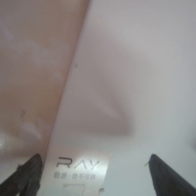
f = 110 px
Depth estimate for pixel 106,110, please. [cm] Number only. 10.8
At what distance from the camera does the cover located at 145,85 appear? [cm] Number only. 11.2
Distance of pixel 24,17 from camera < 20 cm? yes
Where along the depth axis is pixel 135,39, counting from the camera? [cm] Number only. 10.1
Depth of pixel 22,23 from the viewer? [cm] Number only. 8.0
